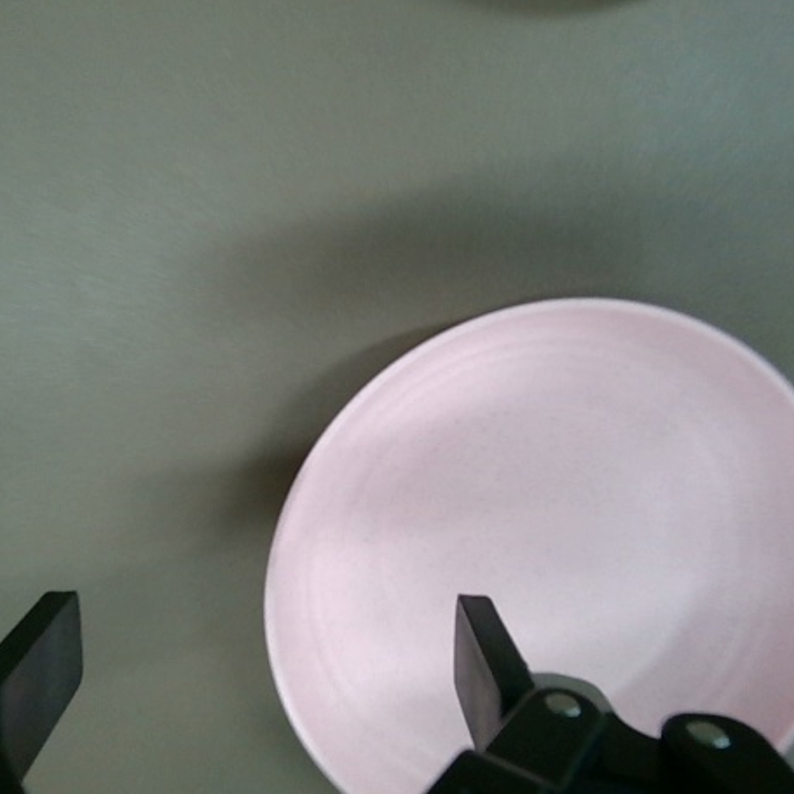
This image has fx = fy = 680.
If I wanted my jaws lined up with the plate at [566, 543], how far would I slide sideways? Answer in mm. right by 102 millimeters
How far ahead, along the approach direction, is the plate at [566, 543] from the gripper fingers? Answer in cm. 7.7 centimeters
